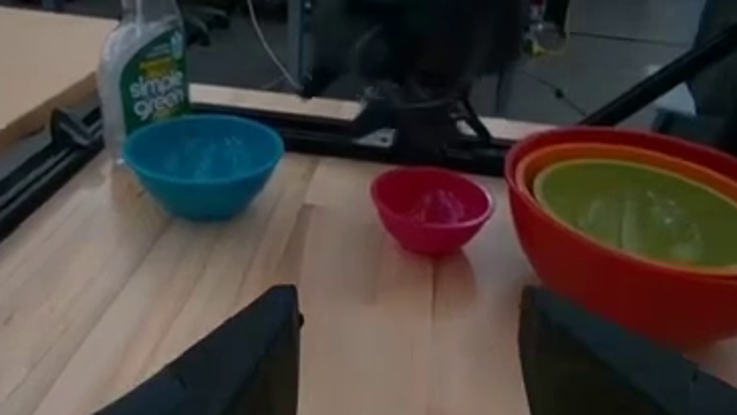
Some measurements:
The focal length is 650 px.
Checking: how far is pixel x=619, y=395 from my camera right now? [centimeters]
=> 7.4 centimeters
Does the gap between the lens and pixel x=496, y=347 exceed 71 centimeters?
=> No
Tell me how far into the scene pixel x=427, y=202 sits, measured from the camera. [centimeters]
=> 65.5 centimeters
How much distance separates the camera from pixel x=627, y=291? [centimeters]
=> 46.1 centimeters
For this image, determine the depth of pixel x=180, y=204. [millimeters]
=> 605 millimeters
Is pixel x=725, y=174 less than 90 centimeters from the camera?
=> Yes
